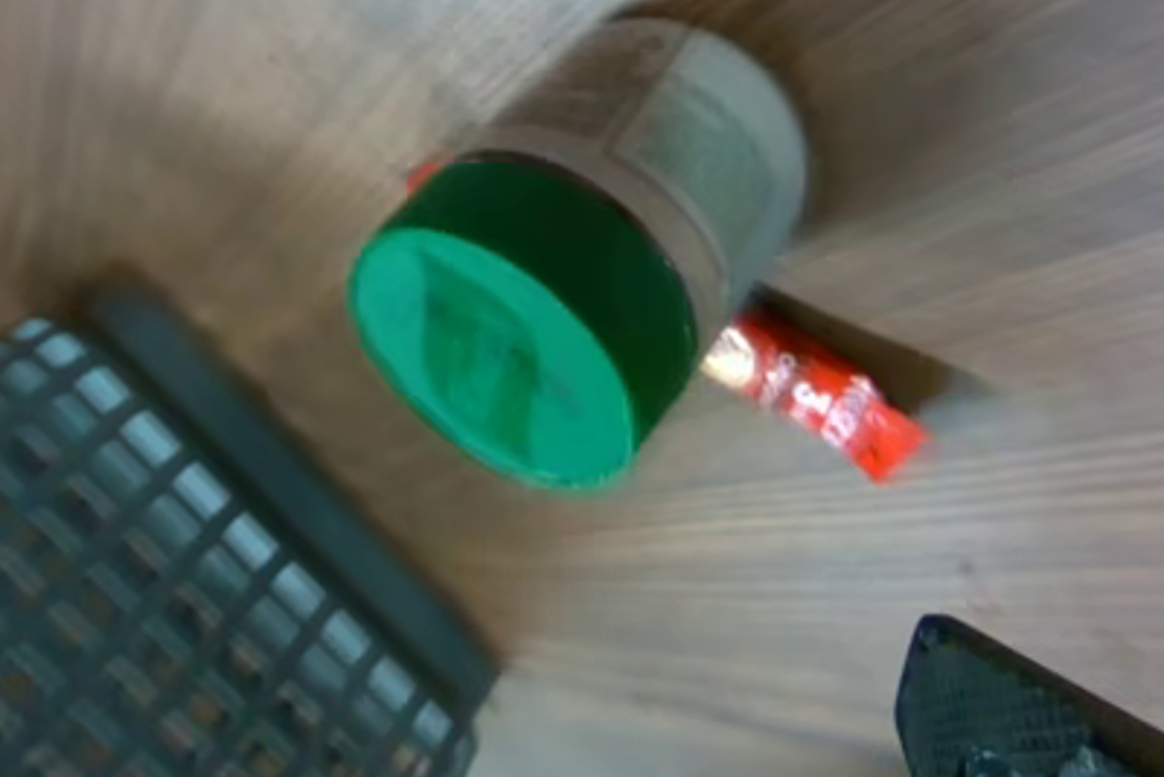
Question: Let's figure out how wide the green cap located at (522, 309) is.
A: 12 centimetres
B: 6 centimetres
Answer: B: 6 centimetres

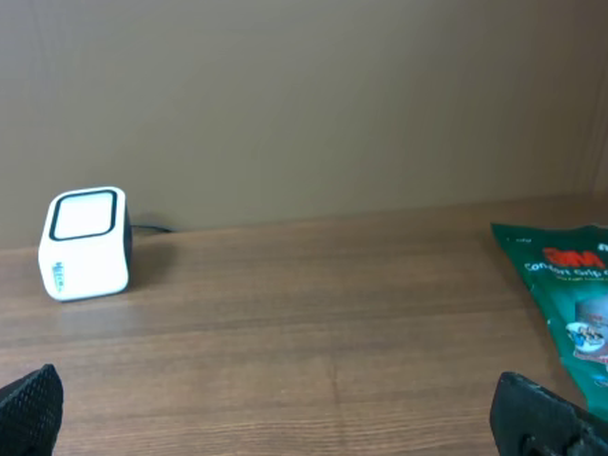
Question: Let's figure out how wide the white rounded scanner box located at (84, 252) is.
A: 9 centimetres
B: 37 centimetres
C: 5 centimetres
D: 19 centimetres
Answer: A: 9 centimetres

